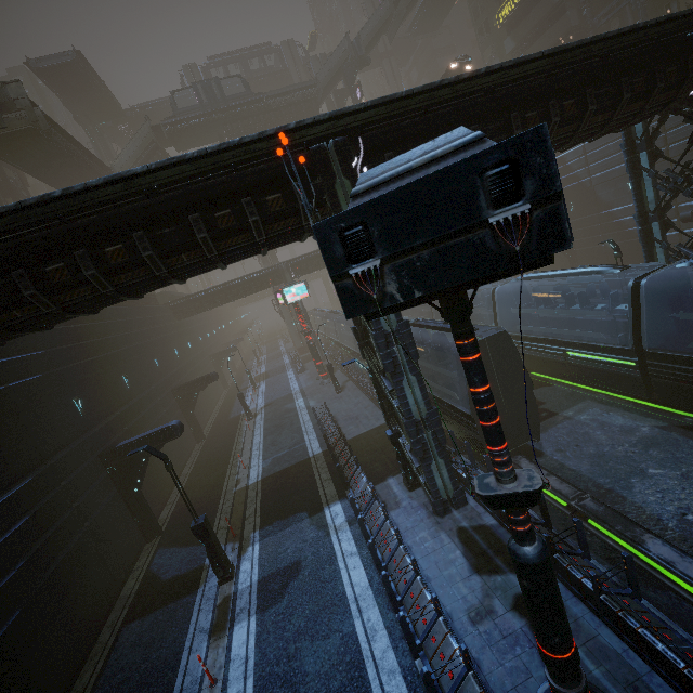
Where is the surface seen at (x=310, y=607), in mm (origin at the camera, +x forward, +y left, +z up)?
(10109, 1058, -7629)

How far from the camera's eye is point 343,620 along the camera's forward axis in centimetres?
937

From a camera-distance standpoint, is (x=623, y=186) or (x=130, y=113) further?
(x=130, y=113)

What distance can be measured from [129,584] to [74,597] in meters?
2.59

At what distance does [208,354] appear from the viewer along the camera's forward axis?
45.8 metres

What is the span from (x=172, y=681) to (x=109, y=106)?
210 feet

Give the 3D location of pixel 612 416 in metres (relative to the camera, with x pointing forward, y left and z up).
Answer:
(15.15, -11.62, -3.05)

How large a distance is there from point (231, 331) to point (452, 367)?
66.7 metres

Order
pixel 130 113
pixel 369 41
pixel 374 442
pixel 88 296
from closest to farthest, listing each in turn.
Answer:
pixel 88 296
pixel 374 442
pixel 369 41
pixel 130 113

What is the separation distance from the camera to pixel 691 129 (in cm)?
2273

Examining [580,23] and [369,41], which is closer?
[580,23]

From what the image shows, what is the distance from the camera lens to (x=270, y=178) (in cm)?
863

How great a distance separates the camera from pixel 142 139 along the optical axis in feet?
124

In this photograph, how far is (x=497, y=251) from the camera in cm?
378

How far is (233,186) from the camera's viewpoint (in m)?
8.45

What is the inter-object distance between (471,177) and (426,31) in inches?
2676

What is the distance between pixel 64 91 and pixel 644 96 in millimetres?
59226

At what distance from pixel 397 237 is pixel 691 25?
1533cm

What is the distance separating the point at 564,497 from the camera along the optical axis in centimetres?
1109

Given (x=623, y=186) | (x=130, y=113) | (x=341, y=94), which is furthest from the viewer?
(x=130, y=113)

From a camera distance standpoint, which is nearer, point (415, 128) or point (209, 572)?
point (415, 128)

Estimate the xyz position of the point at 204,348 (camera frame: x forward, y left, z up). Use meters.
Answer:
(45.88, 18.85, -0.22)

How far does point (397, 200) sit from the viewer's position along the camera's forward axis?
12.7 feet
